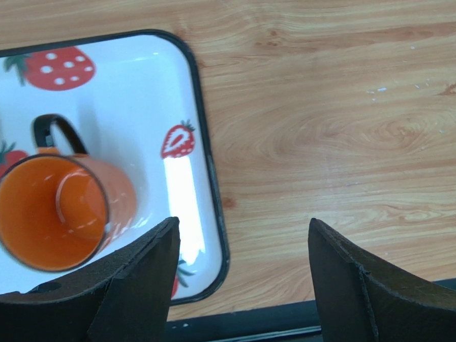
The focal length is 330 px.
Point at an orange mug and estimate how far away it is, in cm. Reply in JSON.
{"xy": [63, 205], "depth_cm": 32.1}
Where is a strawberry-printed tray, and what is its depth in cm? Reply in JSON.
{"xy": [117, 82], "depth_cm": 32.2}
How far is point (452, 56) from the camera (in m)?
0.34
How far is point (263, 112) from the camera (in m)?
0.34
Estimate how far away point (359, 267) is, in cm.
9.0
